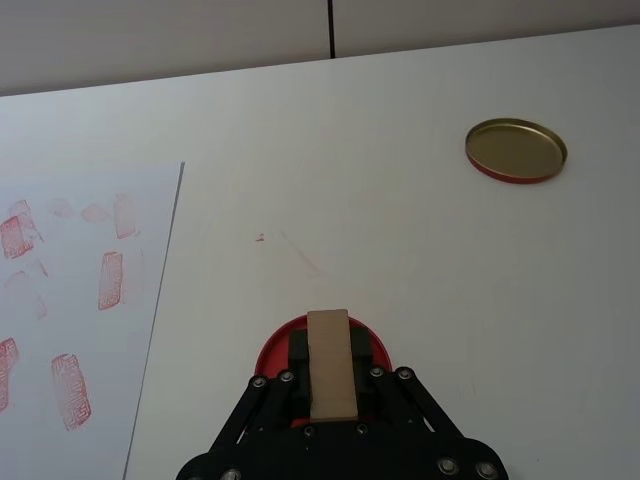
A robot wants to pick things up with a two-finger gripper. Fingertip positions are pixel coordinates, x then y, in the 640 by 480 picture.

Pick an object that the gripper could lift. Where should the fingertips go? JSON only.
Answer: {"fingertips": [[451, 135], [579, 173]]}

